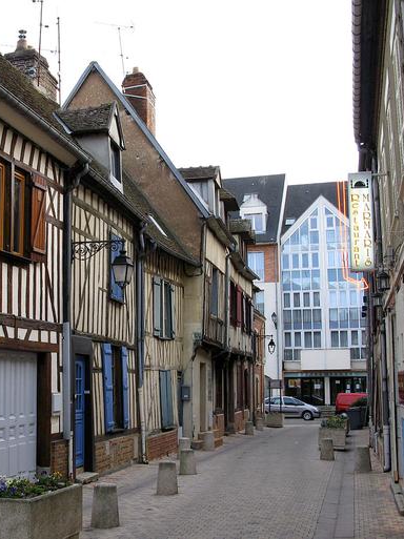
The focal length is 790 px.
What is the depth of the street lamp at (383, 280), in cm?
1191.0
